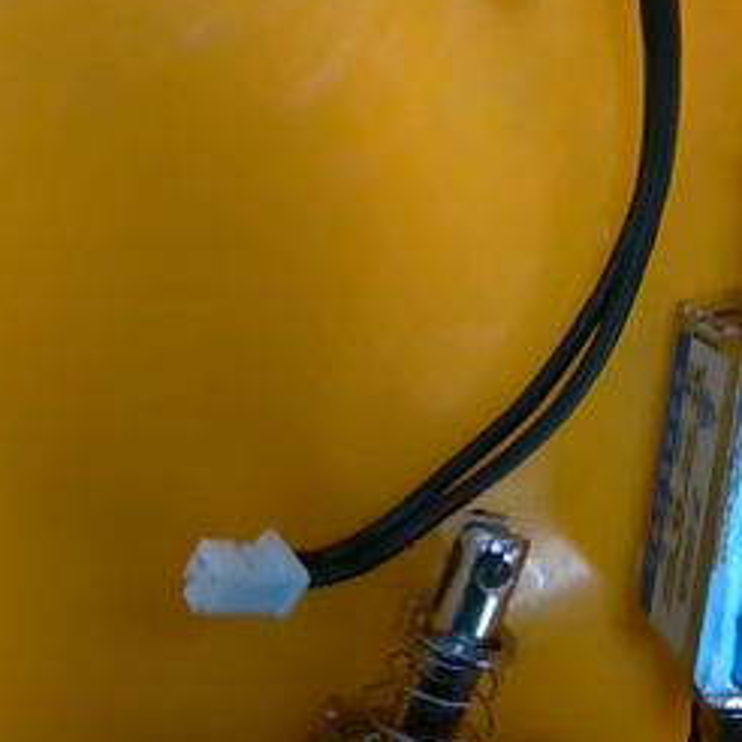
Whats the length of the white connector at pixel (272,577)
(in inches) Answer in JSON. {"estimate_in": 0.4}
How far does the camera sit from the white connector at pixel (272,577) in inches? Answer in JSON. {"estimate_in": 3.9}
